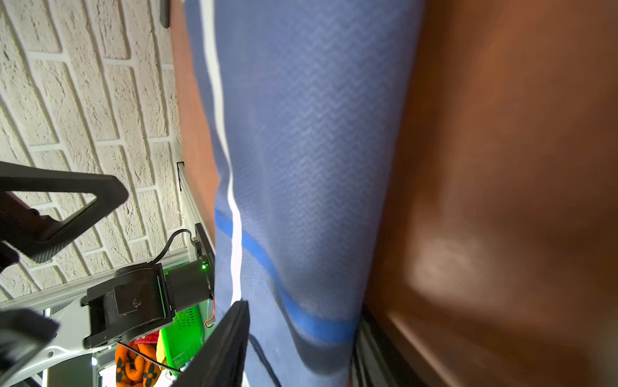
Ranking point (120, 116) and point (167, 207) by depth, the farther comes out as point (167, 207).
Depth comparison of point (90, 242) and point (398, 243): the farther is point (90, 242).
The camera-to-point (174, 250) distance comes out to twenty-six inches.
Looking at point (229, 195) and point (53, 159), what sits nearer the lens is point (229, 195).
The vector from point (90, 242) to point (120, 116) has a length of thirteen inches.
